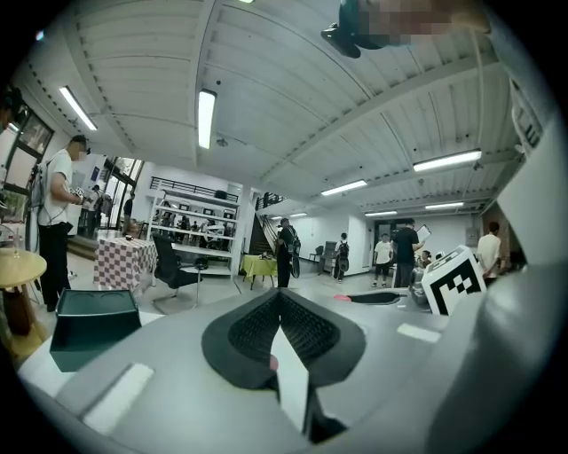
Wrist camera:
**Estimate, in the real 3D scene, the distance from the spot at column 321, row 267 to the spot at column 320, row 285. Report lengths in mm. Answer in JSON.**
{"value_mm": 1699}

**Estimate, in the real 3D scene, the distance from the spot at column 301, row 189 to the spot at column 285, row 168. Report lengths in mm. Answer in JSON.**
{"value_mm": 1678}

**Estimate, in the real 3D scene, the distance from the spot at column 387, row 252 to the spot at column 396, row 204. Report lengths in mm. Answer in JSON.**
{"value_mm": 1969}

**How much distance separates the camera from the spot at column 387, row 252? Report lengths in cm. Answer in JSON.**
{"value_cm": 350.9}

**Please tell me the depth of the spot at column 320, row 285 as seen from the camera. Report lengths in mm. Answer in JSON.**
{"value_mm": 3522}

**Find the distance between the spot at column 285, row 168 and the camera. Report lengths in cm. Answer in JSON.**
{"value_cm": 286.6}

